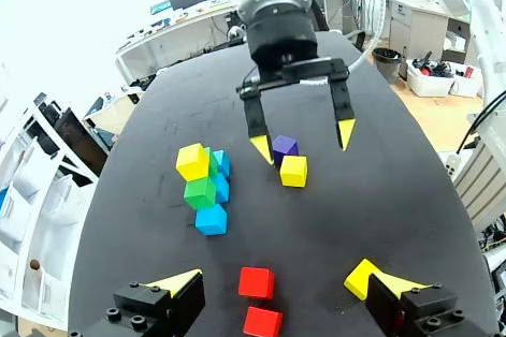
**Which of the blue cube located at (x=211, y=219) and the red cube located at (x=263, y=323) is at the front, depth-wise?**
The red cube is the nearer one.

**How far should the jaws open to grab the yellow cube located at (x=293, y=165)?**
Maybe 1.4 inches.

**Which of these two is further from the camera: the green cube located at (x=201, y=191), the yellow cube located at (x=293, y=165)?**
I'd go with the yellow cube.

